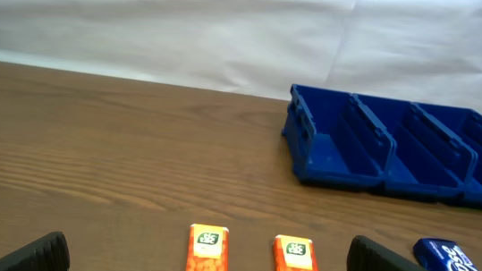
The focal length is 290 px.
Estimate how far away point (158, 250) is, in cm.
27.8
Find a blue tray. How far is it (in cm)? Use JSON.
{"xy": [340, 141], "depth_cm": 45.9}
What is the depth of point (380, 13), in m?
0.50
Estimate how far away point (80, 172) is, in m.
0.36
